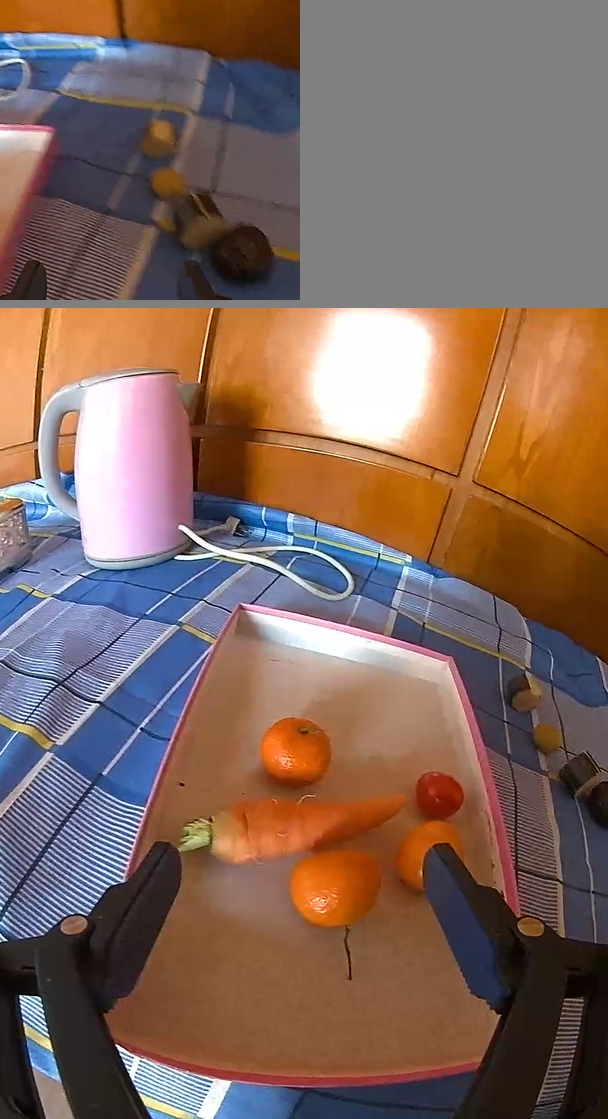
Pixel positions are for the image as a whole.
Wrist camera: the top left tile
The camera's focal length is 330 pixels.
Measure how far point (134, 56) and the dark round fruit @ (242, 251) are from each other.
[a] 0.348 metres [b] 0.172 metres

[a]

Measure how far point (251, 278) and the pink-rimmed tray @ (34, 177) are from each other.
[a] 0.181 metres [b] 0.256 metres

[a]

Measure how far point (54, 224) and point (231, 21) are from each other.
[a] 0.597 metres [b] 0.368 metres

[b]

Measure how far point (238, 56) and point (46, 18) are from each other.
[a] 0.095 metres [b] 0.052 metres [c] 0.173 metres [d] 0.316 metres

[d]

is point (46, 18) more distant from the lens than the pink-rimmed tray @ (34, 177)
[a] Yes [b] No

[a]

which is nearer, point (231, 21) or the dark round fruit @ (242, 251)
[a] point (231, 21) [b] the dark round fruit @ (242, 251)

[b]

